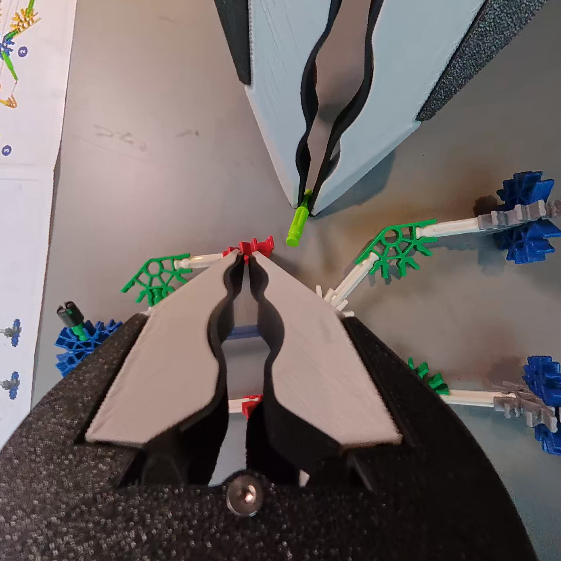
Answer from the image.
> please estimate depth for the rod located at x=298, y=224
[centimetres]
About 15.6 cm from the camera.
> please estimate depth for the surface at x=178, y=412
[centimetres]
About 6.7 cm from the camera.
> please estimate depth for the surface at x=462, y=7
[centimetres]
About 9.2 cm from the camera.
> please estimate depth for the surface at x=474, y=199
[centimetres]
About 17.1 cm from the camera.
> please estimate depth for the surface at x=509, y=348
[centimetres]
About 16.5 cm from the camera.
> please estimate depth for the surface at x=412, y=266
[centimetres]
About 16.0 cm from the camera.
